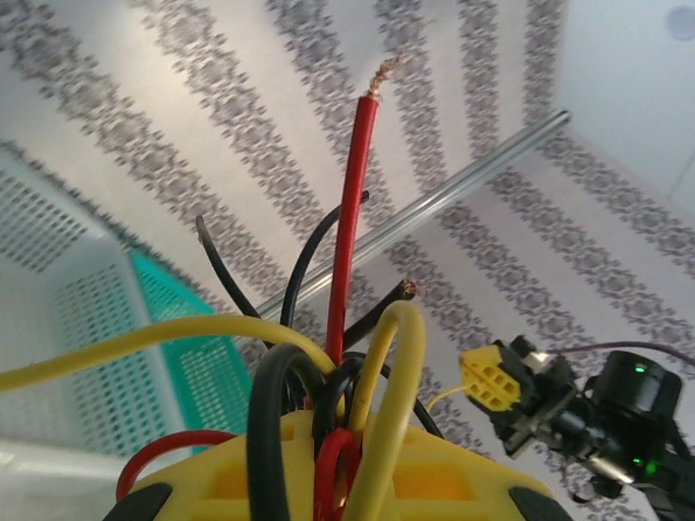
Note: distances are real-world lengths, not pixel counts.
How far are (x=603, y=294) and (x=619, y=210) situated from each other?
18.1 centimetres

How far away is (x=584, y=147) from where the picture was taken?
3.230 feet

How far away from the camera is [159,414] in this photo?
463mm

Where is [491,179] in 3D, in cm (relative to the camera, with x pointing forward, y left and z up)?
(101.4, -31.3, 17.7)

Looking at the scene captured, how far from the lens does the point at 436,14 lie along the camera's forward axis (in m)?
0.689

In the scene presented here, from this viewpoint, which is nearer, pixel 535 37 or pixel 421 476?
pixel 421 476

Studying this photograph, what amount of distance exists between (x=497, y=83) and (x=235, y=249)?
574 mm

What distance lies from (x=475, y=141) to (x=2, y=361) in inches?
34.44

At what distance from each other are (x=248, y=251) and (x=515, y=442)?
22.29 inches

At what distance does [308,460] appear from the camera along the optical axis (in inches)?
2.79

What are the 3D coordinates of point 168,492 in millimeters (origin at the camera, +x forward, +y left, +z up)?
(61, 25, -32)

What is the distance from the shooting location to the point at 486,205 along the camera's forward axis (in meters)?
0.990

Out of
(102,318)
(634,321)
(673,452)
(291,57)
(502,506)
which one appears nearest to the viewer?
(502,506)

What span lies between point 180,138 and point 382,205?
45.3cm

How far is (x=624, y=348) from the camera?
2.610 ft

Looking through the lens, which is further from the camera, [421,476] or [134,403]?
[134,403]

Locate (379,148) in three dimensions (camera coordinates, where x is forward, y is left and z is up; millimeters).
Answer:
(835, -56, 201)

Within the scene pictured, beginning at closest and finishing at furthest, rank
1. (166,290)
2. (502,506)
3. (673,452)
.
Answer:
1. (502,506)
2. (673,452)
3. (166,290)

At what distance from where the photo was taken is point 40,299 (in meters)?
0.541

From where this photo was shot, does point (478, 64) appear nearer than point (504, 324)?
Yes

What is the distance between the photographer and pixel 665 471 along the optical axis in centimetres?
41.9

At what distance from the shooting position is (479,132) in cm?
94.7

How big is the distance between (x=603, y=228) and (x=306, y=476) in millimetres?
975
